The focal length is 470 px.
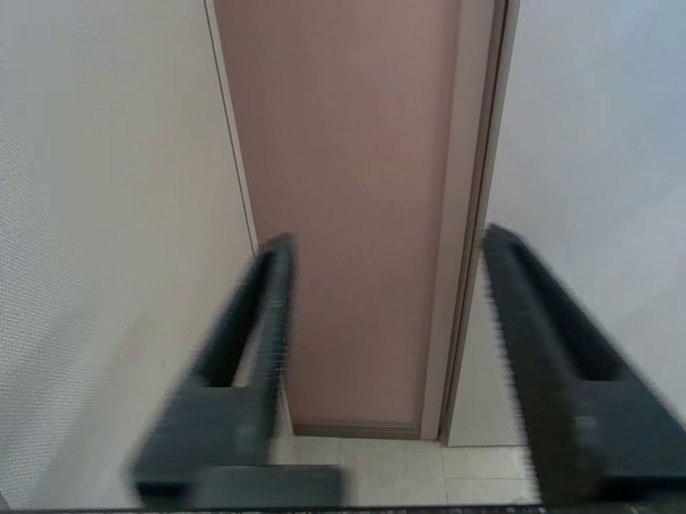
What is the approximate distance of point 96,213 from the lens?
0.252 meters

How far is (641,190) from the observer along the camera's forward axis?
542 millimetres

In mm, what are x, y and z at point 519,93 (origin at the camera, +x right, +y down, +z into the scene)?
(189, -175, 496)

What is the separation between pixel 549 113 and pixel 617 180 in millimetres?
122

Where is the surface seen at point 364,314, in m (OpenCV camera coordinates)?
(0.035, 0.091, 0.736)

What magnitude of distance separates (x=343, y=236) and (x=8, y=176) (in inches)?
19.08

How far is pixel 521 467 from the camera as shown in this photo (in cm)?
83.8

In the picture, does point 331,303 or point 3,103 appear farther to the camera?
point 331,303

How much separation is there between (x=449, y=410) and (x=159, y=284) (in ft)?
2.073

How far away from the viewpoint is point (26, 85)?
0.204 m

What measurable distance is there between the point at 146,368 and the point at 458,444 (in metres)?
0.710

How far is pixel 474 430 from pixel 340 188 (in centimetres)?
51.6

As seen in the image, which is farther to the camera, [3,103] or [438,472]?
[438,472]

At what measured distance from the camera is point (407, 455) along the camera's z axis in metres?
0.857

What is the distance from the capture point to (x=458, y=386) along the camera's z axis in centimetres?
76.1

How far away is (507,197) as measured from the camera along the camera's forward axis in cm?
56.0

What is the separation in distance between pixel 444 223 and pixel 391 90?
18.9cm

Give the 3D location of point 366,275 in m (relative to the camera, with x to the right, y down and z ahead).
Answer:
(0.035, 0.028, 0.693)

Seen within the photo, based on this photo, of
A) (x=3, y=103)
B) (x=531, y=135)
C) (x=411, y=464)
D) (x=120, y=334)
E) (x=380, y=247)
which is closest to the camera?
(x=3, y=103)

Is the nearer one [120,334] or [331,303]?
[120,334]

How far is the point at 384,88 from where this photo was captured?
0.539m

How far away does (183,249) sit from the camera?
14.15 inches

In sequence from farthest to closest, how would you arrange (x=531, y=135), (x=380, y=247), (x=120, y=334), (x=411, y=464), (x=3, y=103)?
(x=411, y=464) → (x=380, y=247) → (x=531, y=135) → (x=120, y=334) → (x=3, y=103)
